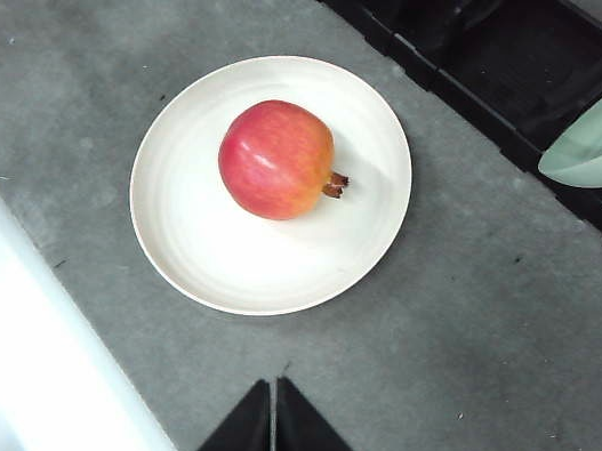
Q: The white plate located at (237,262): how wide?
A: 19.8 cm
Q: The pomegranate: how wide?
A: 7.4 cm
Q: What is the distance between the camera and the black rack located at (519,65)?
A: 38.5 cm
